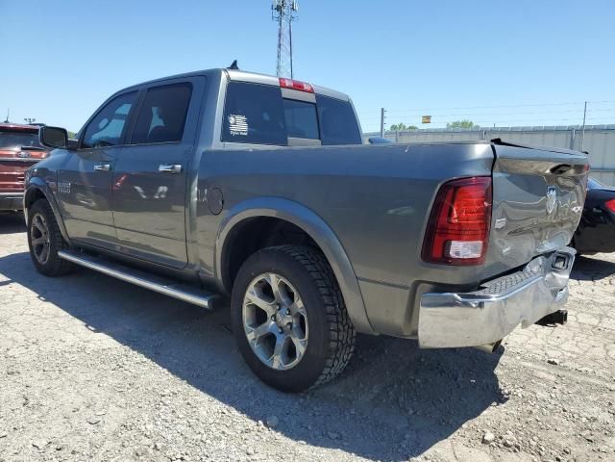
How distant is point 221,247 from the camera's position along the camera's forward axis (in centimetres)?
305

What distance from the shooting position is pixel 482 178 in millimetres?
2070

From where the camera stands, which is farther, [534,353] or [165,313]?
[165,313]

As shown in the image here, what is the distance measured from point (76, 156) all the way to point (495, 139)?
3915 millimetres

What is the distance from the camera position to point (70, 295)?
4.62 m

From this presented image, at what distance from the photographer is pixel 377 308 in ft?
7.73

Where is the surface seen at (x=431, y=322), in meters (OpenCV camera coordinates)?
(0.57, 0.42, 2.13)

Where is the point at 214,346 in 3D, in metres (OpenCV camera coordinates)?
(-0.69, 0.86, 3.50)

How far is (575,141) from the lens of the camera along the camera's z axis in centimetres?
1450

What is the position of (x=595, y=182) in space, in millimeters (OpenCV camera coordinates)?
(3929, -663, 6379)

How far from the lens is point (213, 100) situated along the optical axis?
3.33 meters

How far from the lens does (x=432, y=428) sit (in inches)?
98.1

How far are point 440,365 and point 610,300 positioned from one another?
8.96 feet

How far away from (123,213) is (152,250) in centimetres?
45

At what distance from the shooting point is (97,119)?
4496 mm

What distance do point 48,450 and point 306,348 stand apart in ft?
4.45

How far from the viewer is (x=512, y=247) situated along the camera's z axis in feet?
7.72

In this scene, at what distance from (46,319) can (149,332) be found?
1.00 meters

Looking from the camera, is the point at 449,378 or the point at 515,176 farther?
the point at 449,378

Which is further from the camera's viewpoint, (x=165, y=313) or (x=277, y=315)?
(x=165, y=313)

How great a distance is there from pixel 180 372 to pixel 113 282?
7.82 feet

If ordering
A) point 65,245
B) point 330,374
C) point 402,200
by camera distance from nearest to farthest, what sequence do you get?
point 402,200 → point 330,374 → point 65,245

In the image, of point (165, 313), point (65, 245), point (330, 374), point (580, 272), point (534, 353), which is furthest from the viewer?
point (580, 272)
